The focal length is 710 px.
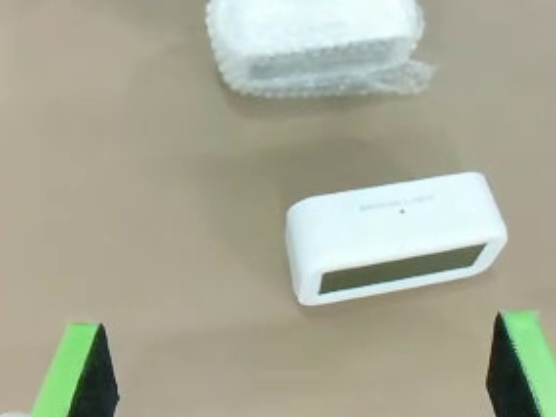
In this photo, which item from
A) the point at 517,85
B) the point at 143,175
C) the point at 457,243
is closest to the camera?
the point at 457,243

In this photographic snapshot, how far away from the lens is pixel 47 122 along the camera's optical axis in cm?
53.6

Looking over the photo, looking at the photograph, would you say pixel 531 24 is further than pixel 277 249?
Yes

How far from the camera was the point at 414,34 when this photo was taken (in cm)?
49.9

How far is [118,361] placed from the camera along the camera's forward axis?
45.9 centimetres

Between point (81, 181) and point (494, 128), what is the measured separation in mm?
323

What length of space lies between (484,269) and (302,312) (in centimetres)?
13.4

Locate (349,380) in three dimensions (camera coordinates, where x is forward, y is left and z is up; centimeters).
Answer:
(46.0, -4.6, -11.4)

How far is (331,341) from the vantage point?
0.470 metres

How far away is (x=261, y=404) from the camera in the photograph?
45.1 cm

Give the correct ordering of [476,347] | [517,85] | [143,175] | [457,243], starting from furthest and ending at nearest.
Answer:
[517,85]
[143,175]
[476,347]
[457,243]

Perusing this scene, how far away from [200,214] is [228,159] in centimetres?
4.8

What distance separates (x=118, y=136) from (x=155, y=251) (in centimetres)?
10.0

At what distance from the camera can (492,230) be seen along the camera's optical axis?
43.0 centimetres

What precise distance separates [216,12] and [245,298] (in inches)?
7.87

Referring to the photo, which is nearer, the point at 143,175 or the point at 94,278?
the point at 94,278

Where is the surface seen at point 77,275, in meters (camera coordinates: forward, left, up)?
(0.484, 0.139, -0.048)

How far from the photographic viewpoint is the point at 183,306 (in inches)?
18.79

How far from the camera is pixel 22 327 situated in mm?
465

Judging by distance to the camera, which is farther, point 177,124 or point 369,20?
point 177,124

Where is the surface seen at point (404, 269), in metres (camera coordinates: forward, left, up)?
(0.448, -0.080, -0.039)

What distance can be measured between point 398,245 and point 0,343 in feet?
0.895

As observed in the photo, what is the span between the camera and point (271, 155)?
530 millimetres
